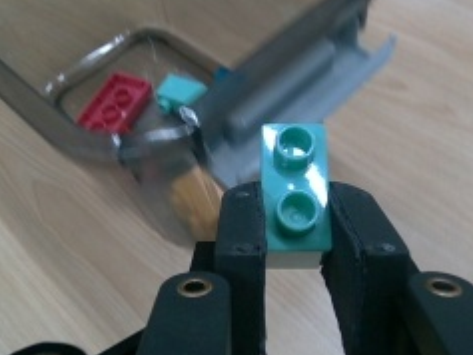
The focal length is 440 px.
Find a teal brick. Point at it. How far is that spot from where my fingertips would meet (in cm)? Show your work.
Where the fingertips would meet: pixel (292, 218), depth ≈ 11.2 cm
Teal brick: pixel (180, 90), depth ≈ 29.8 cm
Ahead = object depth − fingertip depth = 29.8 − 11.2 = 18.6 cm
Right of the fingertips ≈ -6.2 cm
Down from the fingertips ≈ -7.7 cm
Distance = √(ahead² + right² + down²) = √(18.6² + (-6.2)² + (-7.7)²) = 21.1 cm
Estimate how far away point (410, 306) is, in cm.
7.0
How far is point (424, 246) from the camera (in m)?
0.25
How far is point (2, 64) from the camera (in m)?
0.16
